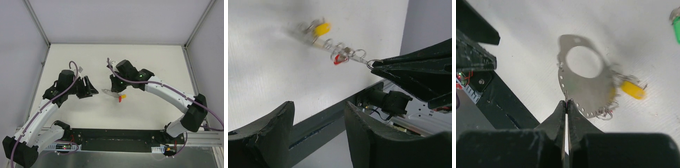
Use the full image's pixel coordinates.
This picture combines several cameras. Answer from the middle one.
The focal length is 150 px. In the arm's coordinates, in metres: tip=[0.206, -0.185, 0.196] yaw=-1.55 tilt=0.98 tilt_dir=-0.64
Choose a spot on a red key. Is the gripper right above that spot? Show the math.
Red key: at (340, 59)
Spot straight below the gripper: (258, 84)
Offset right in the image ≈ 0.218 m
Offset up in the image ≈ 0.046 m
Image right, in the arm's axes = (cos(yaw), sin(yaw)) = (cos(-1.55), sin(-1.55)) = (0.021, -1.000)
Image up, in the arm's axes = (-sin(yaw), cos(yaw)) = (1.000, 0.021)
Move = offset right · image right + offset up · image up = 0.218 · (0.021, -1.000) + 0.046 · (1.000, 0.021) = (0.051, -0.217) m
Target = tip + move = (0.206, -0.185) + (0.051, -0.217) = (0.257, -0.402) m
Distance to move = √(0.051² + (-0.217)²) = 0.223 m
Lined up (within 0.02 m)? 0.223 ≥ 0.02, so no
